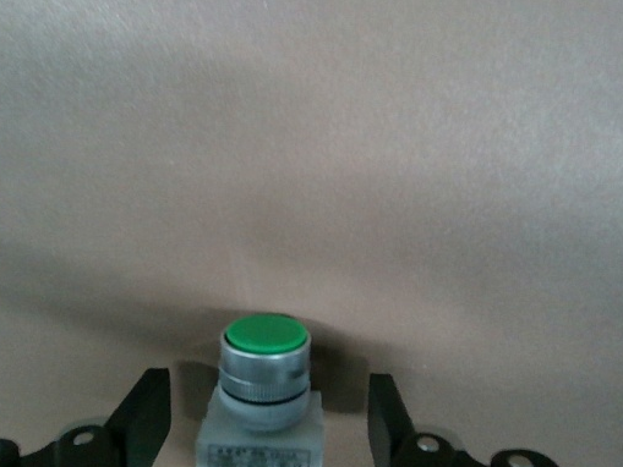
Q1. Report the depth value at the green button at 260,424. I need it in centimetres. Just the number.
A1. 13.4

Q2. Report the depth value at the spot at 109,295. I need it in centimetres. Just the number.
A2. 15.1

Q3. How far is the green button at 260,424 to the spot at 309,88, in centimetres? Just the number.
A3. 9.7

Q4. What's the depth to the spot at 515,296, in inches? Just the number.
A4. 5.9

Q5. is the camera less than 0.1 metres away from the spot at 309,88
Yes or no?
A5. no

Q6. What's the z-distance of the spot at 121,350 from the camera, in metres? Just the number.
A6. 0.156

